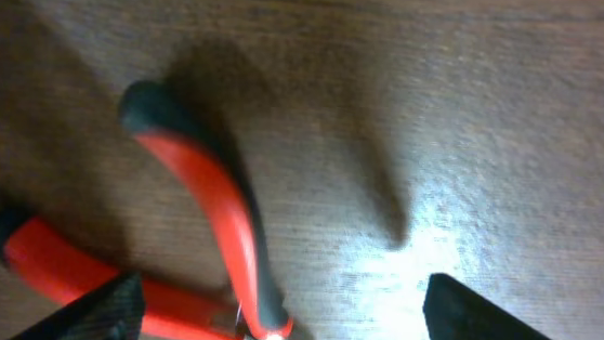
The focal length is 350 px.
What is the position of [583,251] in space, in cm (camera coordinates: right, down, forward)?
(8.8, 2.5, 11.4)

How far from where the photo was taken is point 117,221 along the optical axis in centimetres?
9.9

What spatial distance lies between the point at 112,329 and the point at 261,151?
5.5 centimetres

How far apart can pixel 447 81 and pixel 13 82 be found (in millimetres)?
107

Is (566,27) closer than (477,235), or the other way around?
(566,27)

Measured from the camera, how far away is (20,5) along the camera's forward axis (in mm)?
74

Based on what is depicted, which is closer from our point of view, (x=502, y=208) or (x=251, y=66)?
(x=251, y=66)

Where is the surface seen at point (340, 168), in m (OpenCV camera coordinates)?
(0.010, 0.000, 0.096)

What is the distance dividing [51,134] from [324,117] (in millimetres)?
71

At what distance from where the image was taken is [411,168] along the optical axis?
9.8cm

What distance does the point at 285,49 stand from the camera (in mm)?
82

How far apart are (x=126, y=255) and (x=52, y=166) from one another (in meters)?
0.033

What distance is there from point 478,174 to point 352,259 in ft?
0.144

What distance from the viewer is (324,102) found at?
88mm

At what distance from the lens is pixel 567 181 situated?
0.103 metres

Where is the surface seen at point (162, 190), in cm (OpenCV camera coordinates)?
(-3.9, 0.6, 9.6)

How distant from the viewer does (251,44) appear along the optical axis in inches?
3.19

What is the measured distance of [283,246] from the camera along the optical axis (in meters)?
0.107

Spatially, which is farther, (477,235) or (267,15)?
(477,235)

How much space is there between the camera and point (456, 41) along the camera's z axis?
8.4 cm
